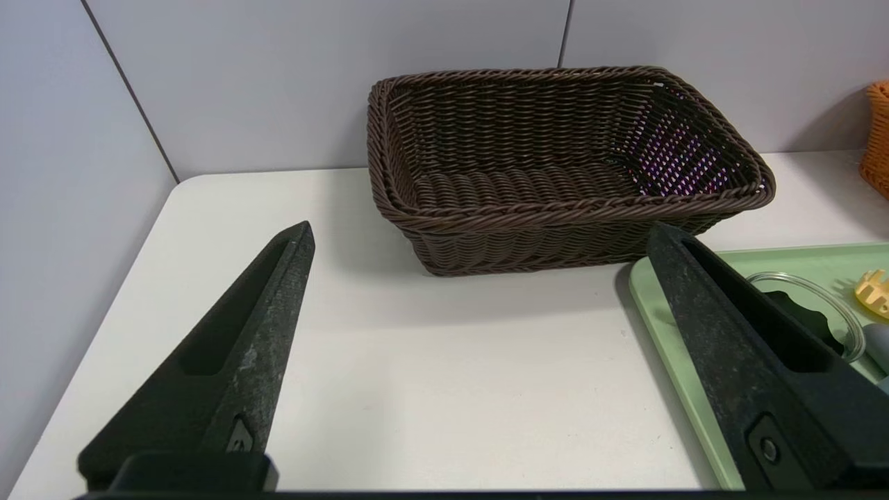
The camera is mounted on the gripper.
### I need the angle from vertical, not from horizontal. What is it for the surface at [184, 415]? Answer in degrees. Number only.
76

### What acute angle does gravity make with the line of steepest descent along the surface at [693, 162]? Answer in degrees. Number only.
11

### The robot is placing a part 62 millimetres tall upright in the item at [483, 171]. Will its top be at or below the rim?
yep

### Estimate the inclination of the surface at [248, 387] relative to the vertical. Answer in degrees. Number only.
0

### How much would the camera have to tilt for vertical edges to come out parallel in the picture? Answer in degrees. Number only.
47

